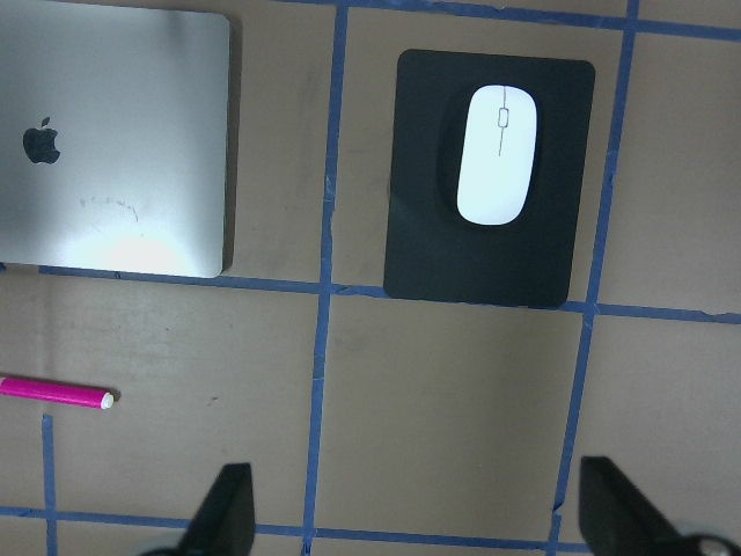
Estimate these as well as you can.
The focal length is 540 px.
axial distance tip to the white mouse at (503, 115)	28.8 cm
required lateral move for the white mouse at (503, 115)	right
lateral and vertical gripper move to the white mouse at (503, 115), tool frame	right 9.2 cm, up 16.4 cm
